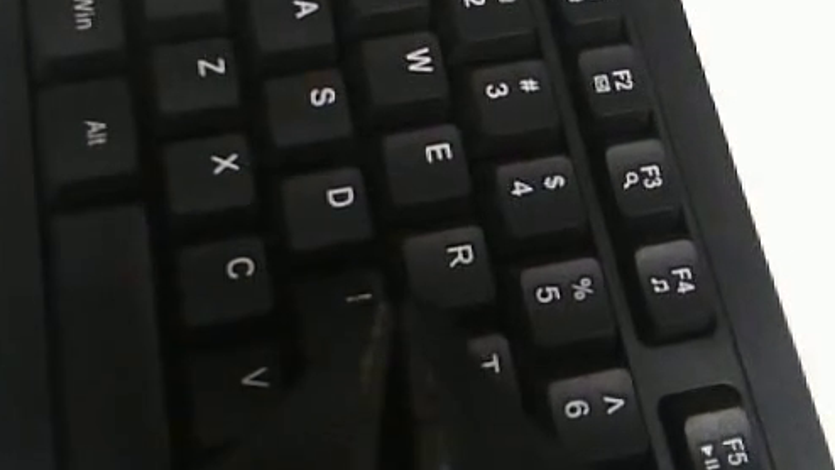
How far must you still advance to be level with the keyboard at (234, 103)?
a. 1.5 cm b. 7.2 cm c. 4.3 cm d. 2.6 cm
c
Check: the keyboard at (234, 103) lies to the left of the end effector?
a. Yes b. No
a
